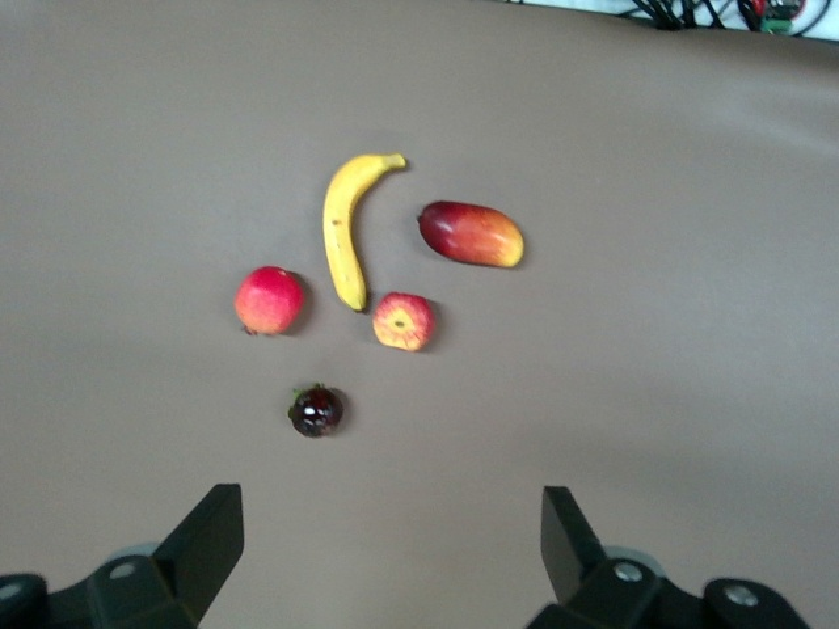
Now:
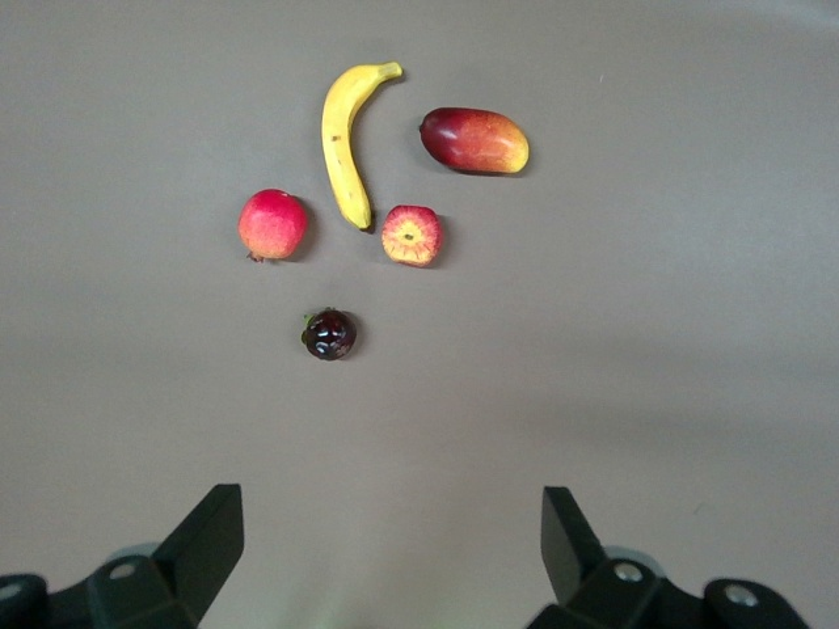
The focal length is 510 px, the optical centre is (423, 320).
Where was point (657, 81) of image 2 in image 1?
[651, 187]
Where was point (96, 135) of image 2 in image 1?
[110, 202]
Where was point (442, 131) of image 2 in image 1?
[439, 224]
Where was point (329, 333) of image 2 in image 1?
[315, 411]
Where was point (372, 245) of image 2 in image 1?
[366, 327]
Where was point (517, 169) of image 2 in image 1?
[510, 264]
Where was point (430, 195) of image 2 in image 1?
[426, 281]
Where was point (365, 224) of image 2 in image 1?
[359, 306]
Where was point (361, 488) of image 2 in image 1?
[337, 569]
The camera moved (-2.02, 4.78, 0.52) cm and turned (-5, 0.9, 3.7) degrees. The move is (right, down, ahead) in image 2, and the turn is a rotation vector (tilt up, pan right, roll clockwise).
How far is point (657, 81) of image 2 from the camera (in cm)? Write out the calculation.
In image 1: (651, 187)
Lens distortion: small
With the camera's turn undone = (651, 187) rotated by (5, -0.9, -3.7) degrees = (637, 125)
Shift in y = 125 − 81 = 44 px
Pixels from centre = 125 − 320 = -195 px
Depth = (focal length × move down − pixels from centre × move ahead) / shift = (510 × 4.78 − (-195) × 0.52) / 44 = (2437.8 − (-101.4)) / 44 = 2539.2 / 44 = 57.7 cm
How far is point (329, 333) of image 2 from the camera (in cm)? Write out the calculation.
In image 1: (315, 411)
Lens distortion: small
With the camera's turn undone = (315, 411) rotated by (5, -0.9, -3.7) degrees = (313, 373)
Shift in y = 373 − 333 = 40 px
Pixels from centre = 373 − 320 = 53 px
Depth = (focal length × move down − pixels from centre × move ahead) / shift = (510 × 4.78 − 53 × 0.52) / 40 = (2437.8 − 27.56) / 40 = 2410.24 / 40 = 60.3 cm
